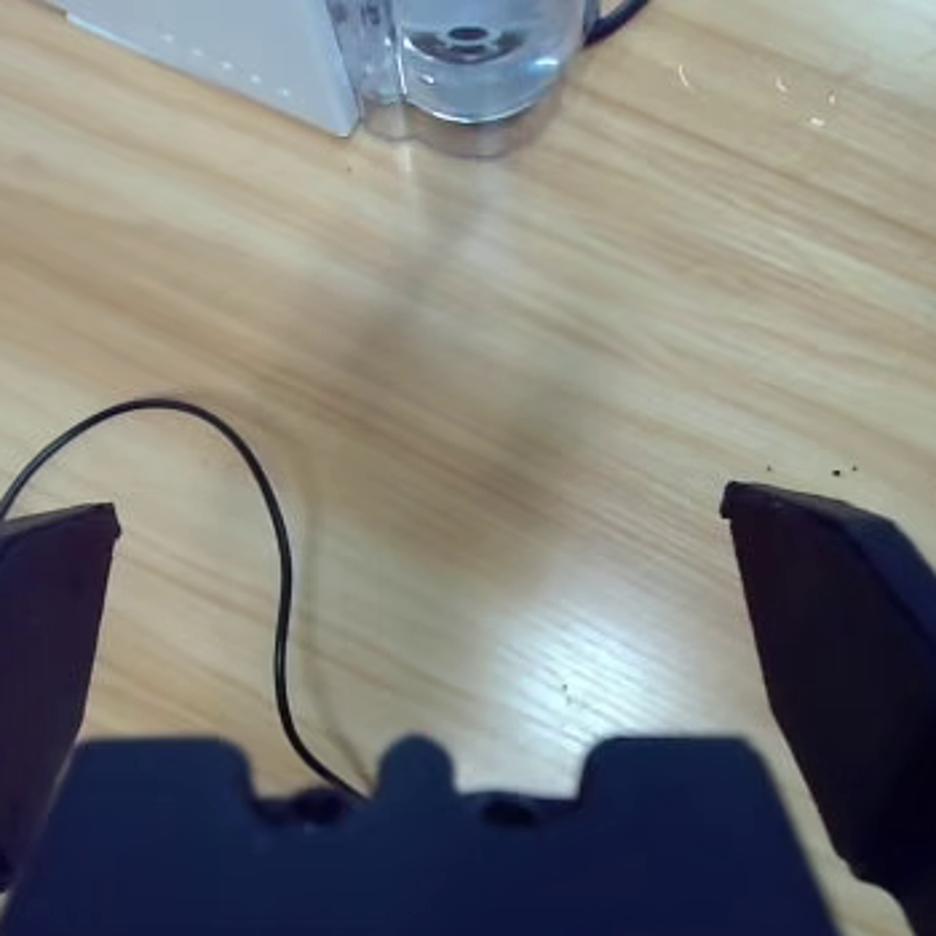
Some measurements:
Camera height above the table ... 0.30 meters.
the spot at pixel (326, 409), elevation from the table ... 0.00 meters.
